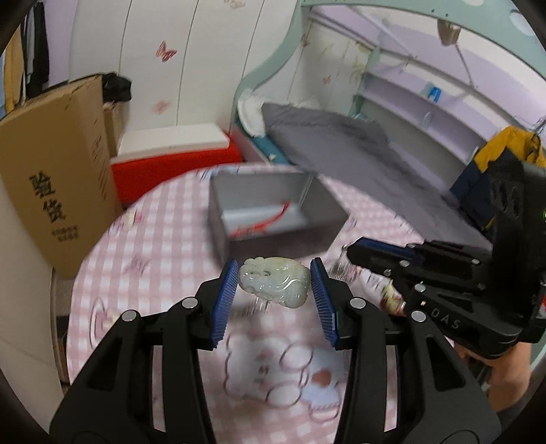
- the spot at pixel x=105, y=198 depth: 63.5cm.
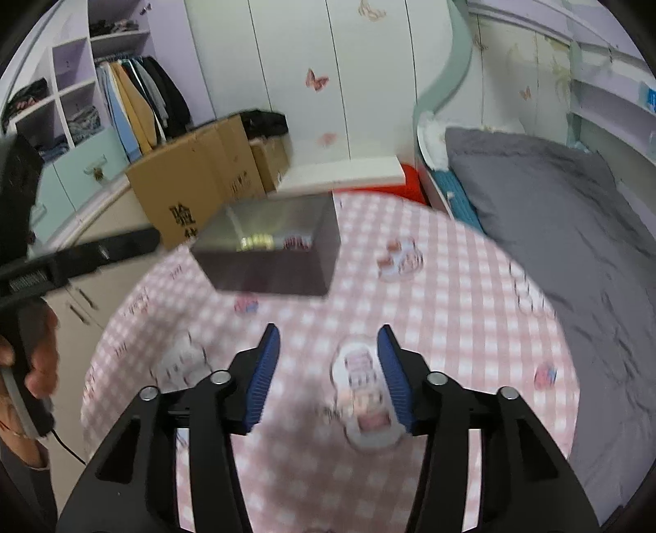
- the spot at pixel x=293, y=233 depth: 22.1cm.
